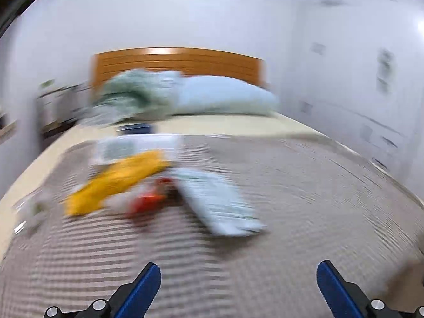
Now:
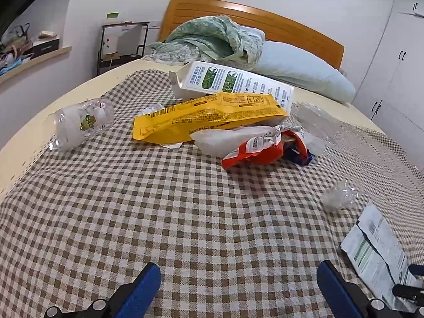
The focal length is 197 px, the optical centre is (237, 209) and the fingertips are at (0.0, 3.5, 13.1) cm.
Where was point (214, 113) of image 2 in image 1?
[118, 181]
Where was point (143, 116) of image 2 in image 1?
[73, 195]
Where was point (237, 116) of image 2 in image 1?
[133, 178]
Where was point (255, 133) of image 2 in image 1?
[141, 189]
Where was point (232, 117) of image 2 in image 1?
[130, 179]
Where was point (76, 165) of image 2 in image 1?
[37, 240]
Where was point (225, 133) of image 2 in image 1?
[123, 195]
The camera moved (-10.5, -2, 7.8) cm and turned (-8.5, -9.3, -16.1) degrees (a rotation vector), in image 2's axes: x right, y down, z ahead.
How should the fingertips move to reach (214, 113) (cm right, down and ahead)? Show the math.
In image 1: (118, 181)
Lens distortion: too large to triangulate
Depth: about 23.5 cm
Right of the camera: about -3.1 cm
Down from the camera: about -12.6 cm
From the fingertips = (right, down, depth) - fingertips = (-3.1, -12.6, 23.5) - (0.0, 3.5, 13.1) = (-3.1, -16.1, 10.4) cm
Between the fingers? no
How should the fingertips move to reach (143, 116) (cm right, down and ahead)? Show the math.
In image 1: (73, 195)
Lens distortion: too large to triangulate
Depth: about 23.5 cm
Right of the camera: about -13.5 cm
Down from the camera: about -13.3 cm
From the fingertips = (right, down, depth) - fingertips = (-13.5, -13.3, 23.5) - (0.0, 3.5, 13.1) = (-13.5, -16.8, 10.4) cm
Between the fingers? no
